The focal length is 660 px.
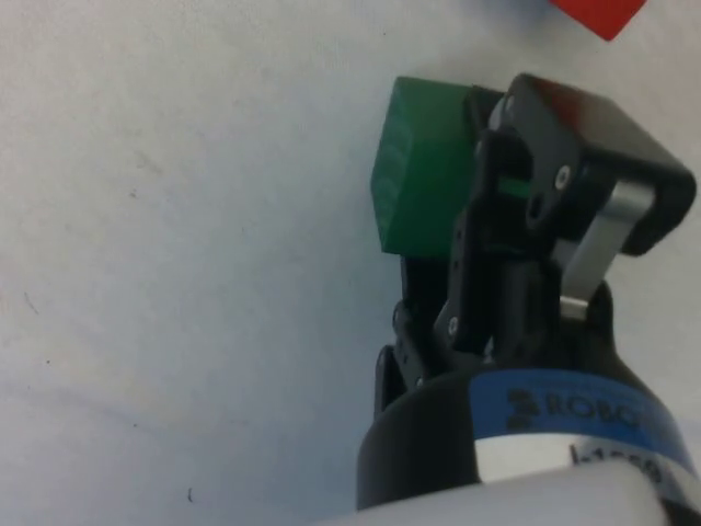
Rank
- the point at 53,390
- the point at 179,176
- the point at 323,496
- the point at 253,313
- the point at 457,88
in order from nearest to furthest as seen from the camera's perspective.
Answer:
the point at 457,88 < the point at 179,176 < the point at 253,313 < the point at 53,390 < the point at 323,496

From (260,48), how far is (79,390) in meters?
0.211

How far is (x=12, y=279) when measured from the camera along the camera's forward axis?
304 millimetres

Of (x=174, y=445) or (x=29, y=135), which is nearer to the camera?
(x=29, y=135)

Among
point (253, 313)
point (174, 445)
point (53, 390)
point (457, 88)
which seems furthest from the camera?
point (174, 445)

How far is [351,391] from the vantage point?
0.371m

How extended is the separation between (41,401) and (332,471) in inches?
6.84

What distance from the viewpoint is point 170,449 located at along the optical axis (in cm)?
39.1

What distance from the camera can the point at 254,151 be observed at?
27.1 cm

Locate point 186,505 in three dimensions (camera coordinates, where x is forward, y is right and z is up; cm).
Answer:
(42.9, -10.6, -14.7)

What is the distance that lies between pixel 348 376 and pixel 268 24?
0.192m

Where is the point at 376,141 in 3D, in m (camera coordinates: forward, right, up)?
(0.273, 0.010, 0.054)

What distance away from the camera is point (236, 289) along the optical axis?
318 millimetres

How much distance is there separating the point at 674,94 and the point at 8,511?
0.434 metres

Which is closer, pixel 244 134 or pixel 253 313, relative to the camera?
pixel 244 134

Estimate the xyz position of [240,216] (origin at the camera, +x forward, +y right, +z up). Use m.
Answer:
(0.291, -0.049, 0.026)

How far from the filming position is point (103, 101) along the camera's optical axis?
25.3 centimetres

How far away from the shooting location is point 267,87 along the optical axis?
0.834 feet

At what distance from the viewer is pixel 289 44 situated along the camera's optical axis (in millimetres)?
245

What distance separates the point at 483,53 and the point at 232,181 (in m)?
0.112

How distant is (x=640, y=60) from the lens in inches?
10.19

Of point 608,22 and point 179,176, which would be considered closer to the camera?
point 608,22

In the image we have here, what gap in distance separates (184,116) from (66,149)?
4.9cm
